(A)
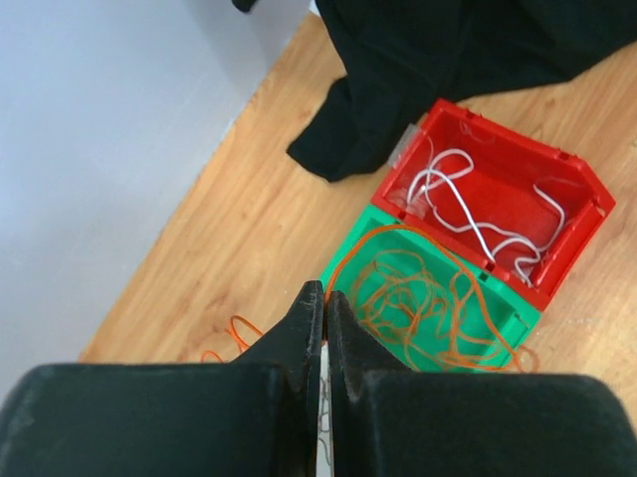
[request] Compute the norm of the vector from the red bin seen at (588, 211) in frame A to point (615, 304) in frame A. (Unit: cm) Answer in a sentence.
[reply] The distance is about 9.3 cm.
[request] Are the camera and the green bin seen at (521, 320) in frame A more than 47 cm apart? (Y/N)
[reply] N.
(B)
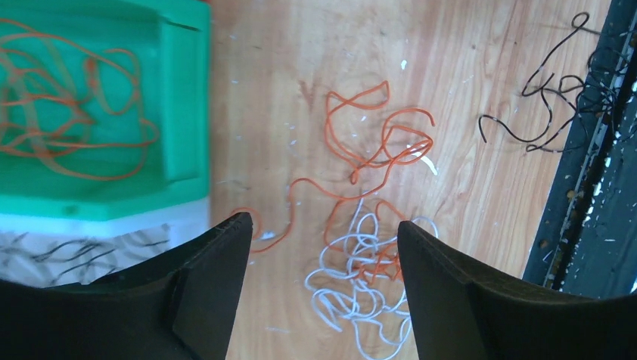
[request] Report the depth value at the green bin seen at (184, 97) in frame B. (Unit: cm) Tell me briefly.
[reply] 19.5 cm, roughly.
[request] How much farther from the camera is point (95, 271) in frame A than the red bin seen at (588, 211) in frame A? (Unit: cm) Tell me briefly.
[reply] Around 16.4 cm deeper.
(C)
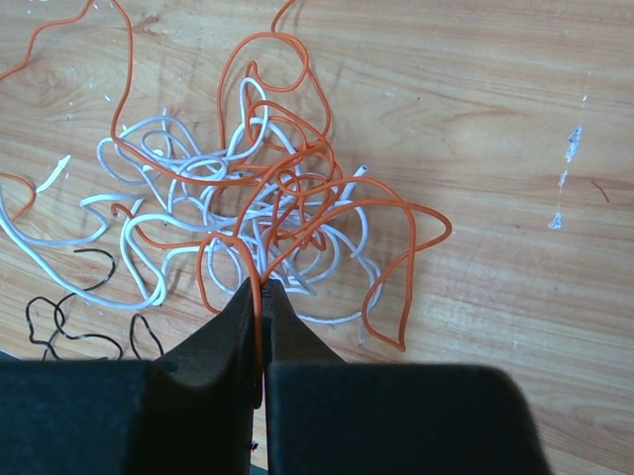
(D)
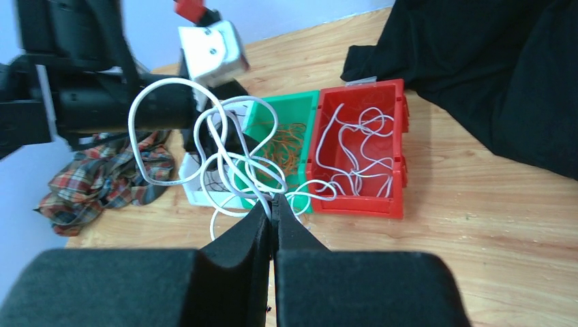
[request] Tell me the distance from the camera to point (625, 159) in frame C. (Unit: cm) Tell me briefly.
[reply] Depth: 17.6 cm.
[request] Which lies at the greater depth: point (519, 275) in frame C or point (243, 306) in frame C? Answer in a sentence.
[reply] My answer is point (519, 275) in frame C.
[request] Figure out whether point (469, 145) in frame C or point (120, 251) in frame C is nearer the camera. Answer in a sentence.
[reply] Point (469, 145) in frame C is closer to the camera.
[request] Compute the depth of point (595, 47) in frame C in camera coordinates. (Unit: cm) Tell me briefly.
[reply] 17.9 cm.
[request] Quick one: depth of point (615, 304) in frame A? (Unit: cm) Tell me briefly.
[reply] Roughly 38.4 cm from the viewpoint.
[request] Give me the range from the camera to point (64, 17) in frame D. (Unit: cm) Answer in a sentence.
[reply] That's 21.1 cm.
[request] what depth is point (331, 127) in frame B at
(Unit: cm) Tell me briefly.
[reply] 24.3 cm or so.
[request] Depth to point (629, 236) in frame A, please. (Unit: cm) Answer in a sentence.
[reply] I'd say 39.1 cm.
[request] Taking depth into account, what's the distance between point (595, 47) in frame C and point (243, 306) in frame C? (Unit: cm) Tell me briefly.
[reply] About 17.5 cm, straight-line.
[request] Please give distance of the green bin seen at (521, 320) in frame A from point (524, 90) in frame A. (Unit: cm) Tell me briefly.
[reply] Straight line: 25.1 cm.
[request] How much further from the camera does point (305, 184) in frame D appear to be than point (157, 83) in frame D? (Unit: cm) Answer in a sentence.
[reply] Point (305, 184) in frame D is farther by 12.7 cm.
